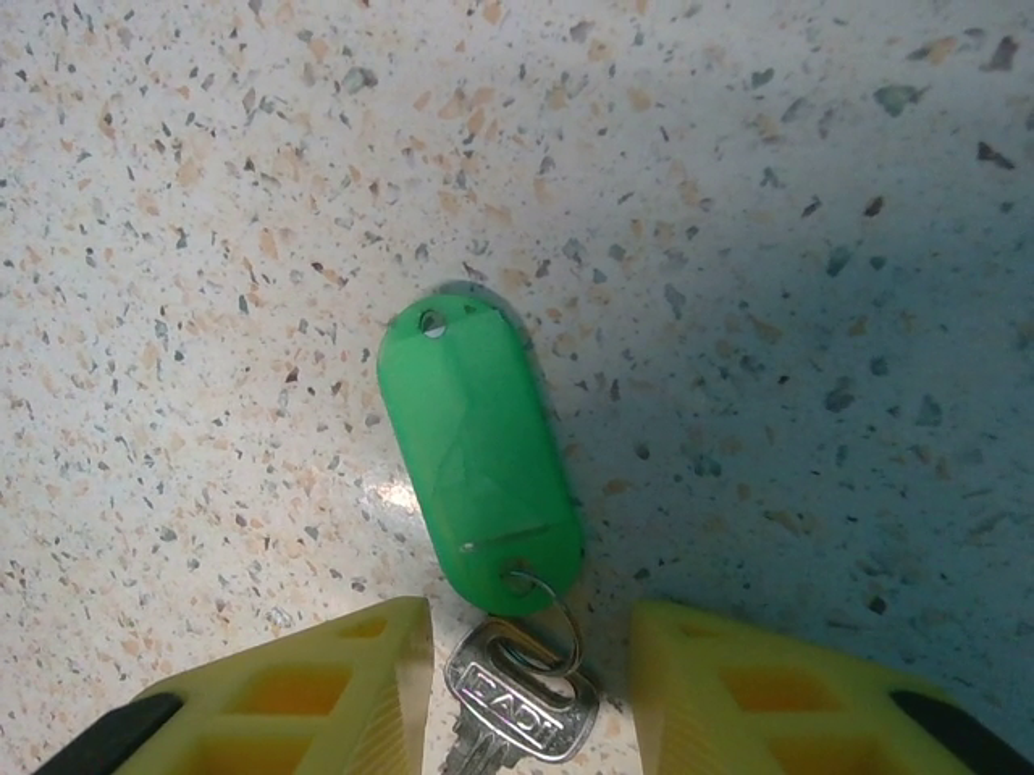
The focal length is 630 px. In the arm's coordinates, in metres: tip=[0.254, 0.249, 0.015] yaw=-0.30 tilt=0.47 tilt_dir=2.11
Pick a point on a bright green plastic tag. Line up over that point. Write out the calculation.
Bright green plastic tag: pixel (454, 372)
Going straight down, the gripper lands at: (532, 623)
Error right in the image ~ -0.011 m
Error up in the image ~ 0.038 m
Image right, in the arm's axes = (cos(yaw), sin(yaw)) = (cos(-0.30), sin(-0.30)) = (0.955, -0.296)
Image up, in the arm's axes = (-sin(yaw), cos(yaw)) = (0.296, 0.955)
Move = error right * image right + error up * image up = -0.011 * (0.955, -0.296) + 0.038 * (0.296, 0.955) = (0.001, 0.040) m
Goal = tip + move = (0.254, 0.249) + (0.001, 0.040) = (0.255, 0.289) m
Distance to move = sqrt(0.001**2 + 0.040**2) = 0.040 m
Lined up before the move (within 0.02 m)? 0.040 >= 0.02, so no
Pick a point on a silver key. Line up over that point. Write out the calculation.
Silver key: pixel (511, 719)
Going straight down, the gripper lands at: (532, 623)
Error right in the image ~ -0.005 m
Error up in the image ~ -0.019 m
Image right, in the arm's axes = (cos(yaw), sin(yaw)) = (cos(-0.30), sin(-0.30)) = (0.955, -0.296)
Image up, in the arm's axes = (-sin(yaw), cos(yaw)) = (0.296, 0.955)
Move = error right * image right + error up * image up = -0.005 * (0.955, -0.296) + (-0.019) * (0.296, 0.955) = (-0.010, -0.017) m
Goal = tip + move = (0.254, 0.249) + (-0.010, -0.017) = (0.244, 0.232) m
Distance to move = sqrt((-0.010)**2 + (-0.017)**2) = 0.01972 m
Lined up before the move (within 0.02 m)? 0.01972 < 0.02, so yes
